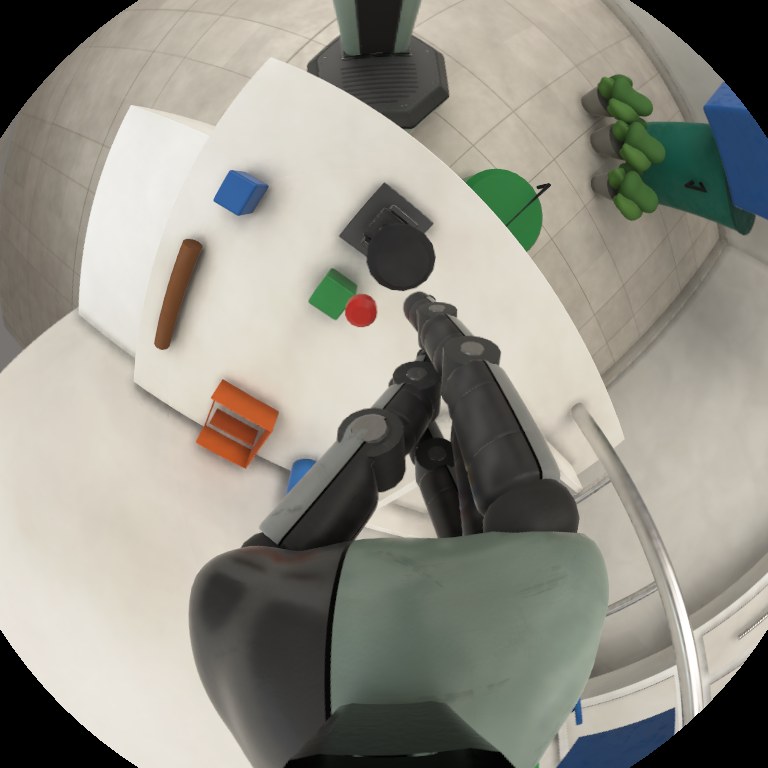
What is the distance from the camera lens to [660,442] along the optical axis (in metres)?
1.125

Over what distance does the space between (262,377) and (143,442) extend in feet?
1.147

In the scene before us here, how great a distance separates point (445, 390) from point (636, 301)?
7.411ft

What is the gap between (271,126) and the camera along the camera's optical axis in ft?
0.776

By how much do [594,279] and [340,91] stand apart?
1.723 m

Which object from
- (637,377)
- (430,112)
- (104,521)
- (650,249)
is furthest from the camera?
(637,377)

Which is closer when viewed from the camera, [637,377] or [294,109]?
[294,109]

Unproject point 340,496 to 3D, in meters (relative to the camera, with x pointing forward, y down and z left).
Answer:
(0.067, 0.029, 0.011)

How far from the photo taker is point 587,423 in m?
0.525

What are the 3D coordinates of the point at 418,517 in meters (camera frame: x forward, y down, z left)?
(0.802, 0.426, -0.110)

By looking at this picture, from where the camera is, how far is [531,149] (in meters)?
0.847

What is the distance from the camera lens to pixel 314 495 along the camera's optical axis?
0.066 meters

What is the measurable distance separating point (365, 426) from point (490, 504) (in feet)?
0.157

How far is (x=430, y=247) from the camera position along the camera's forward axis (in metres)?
0.152

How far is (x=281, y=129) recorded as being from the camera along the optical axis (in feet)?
0.794

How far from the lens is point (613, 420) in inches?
24.96

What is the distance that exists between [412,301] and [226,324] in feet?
1.402

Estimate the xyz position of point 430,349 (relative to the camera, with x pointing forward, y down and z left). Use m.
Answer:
(0.093, -0.012, -0.016)

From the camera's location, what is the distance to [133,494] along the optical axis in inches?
14.36

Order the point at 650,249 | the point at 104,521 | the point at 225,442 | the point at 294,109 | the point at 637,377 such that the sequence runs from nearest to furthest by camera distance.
the point at 294,109 < the point at 104,521 < the point at 225,442 < the point at 650,249 < the point at 637,377

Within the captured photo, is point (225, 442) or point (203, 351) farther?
point (225, 442)
